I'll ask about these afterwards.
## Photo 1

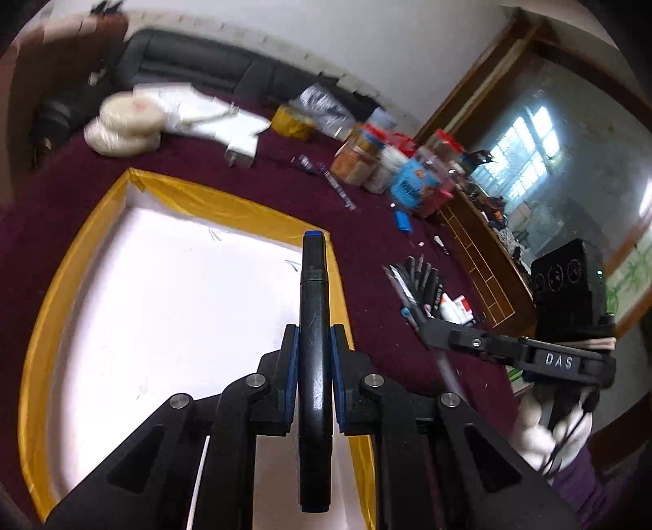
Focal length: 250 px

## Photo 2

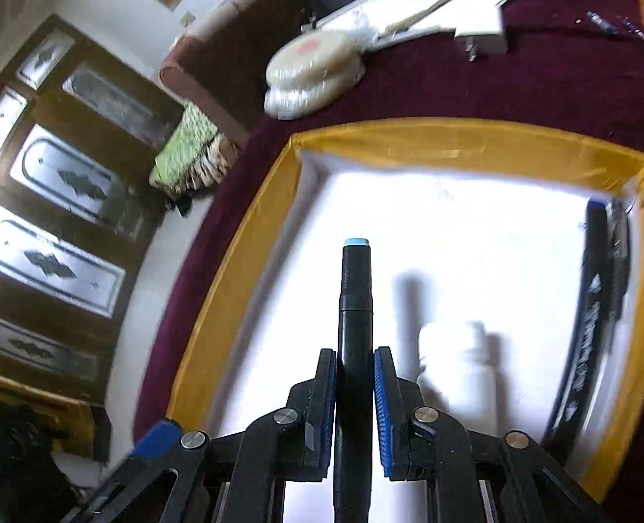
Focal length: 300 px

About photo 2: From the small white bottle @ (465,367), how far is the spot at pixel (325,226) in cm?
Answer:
13.5
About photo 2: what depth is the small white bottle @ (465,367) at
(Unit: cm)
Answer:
10.0
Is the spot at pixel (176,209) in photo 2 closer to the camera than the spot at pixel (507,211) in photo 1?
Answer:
No
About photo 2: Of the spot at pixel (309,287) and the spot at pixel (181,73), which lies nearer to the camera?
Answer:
spot at pixel (309,287)
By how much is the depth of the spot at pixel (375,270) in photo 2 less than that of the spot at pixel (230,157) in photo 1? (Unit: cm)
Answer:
16.6
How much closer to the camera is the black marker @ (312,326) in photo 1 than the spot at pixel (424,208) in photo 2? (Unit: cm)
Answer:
6.0
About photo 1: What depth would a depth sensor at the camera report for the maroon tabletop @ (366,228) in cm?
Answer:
43.1
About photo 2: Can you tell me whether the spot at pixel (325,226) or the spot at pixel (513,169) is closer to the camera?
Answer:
spot at pixel (513,169)
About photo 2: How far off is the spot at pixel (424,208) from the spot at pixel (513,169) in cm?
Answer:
5.7
